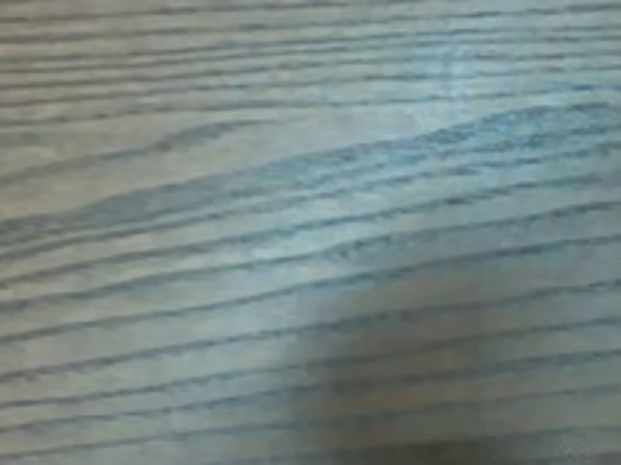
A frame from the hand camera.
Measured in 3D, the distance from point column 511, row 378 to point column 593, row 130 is 6.9 centimetres.
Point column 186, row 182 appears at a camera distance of 26.1 centimetres.
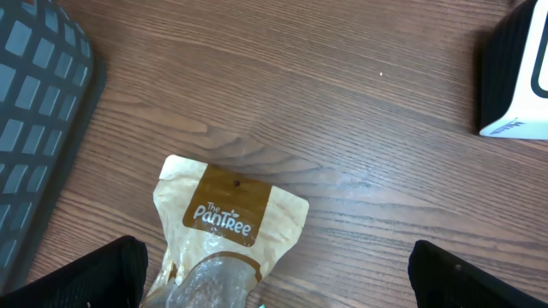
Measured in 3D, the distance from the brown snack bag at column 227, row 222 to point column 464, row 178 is 24.8 centimetres.
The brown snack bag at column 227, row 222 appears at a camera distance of 25.0 centimetres.
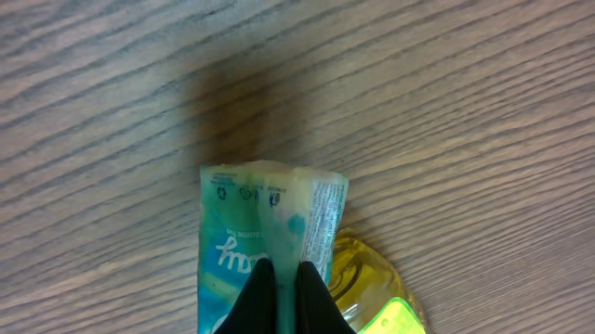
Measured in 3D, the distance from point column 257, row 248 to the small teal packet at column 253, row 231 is 0.5 centimetres.
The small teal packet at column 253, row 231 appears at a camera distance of 9.5 centimetres.
